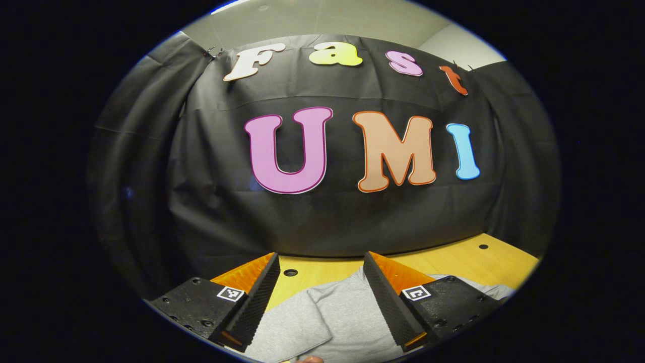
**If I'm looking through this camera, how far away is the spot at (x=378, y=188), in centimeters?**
52.4cm

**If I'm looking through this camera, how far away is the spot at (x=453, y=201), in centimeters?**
49.9cm

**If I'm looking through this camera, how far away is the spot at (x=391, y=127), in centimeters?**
50.2cm

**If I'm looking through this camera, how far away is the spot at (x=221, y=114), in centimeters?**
50.5cm

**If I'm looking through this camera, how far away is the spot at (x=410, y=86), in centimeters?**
49.1cm

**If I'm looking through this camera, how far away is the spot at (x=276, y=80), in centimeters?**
50.9cm

